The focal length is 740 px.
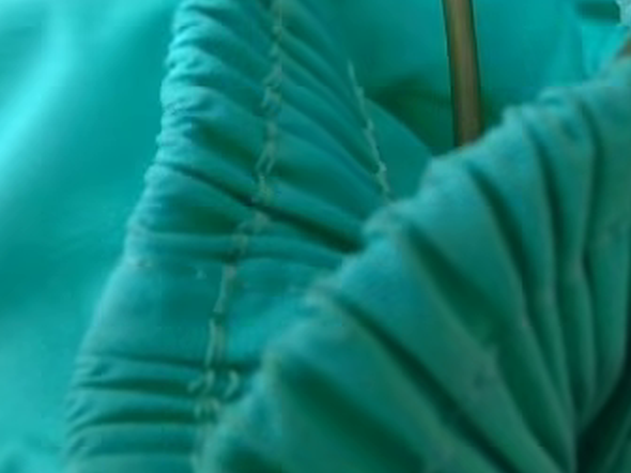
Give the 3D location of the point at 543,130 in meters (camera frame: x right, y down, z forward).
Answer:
(0.019, -0.009, 0.059)

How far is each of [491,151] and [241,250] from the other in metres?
0.03

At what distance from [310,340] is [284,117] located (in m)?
0.03

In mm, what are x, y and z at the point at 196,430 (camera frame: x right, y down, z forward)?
(-12, 19, 76)

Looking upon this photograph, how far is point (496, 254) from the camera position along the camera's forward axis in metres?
0.06

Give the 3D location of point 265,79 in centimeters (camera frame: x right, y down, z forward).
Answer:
(-0.5, -1.7, 8.1)

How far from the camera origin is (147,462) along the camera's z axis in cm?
7.7

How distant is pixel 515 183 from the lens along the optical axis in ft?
0.19

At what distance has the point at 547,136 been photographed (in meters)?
0.06

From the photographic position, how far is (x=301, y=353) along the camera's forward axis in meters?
0.06

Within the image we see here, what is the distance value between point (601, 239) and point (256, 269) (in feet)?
0.11

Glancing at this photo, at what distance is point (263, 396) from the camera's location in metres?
0.06

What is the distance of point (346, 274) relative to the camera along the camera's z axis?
0.06 m

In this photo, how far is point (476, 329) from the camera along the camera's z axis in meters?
0.06

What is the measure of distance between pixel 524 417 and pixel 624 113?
0.088 ft

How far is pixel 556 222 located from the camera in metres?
0.06
